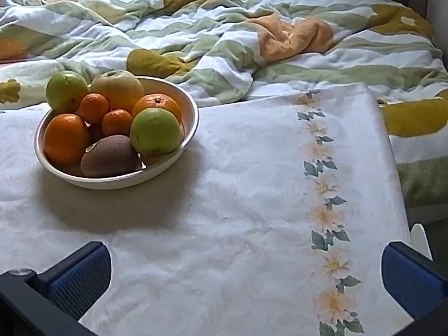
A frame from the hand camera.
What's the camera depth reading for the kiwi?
421 mm
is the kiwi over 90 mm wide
no
